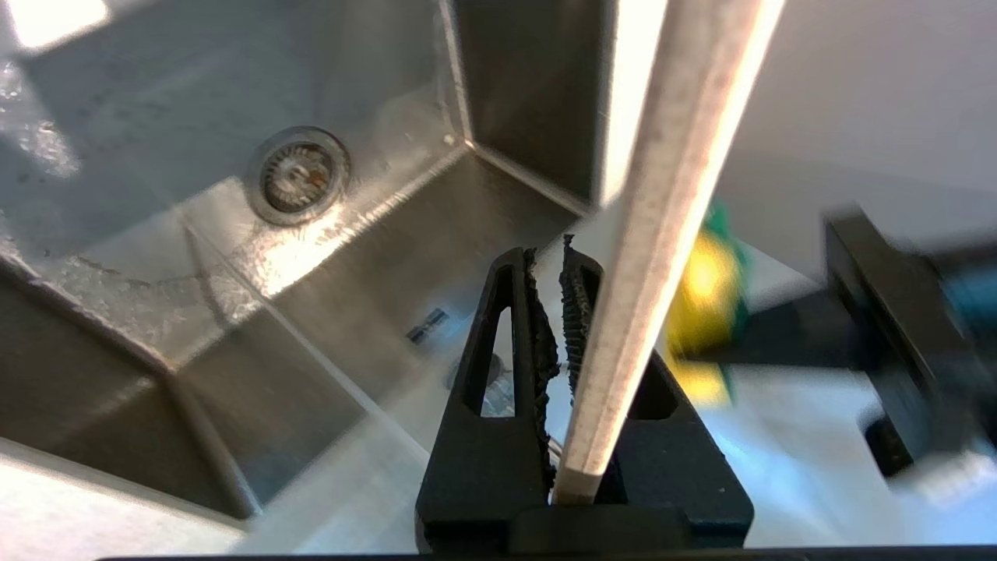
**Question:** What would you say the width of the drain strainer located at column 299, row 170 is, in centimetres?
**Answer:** about 11.0 cm

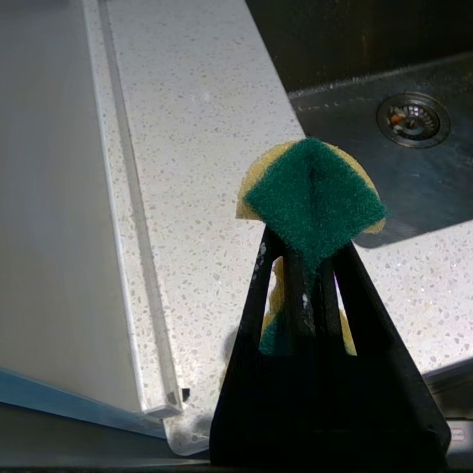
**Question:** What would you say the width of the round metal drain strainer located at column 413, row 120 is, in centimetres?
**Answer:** about 11.8 cm

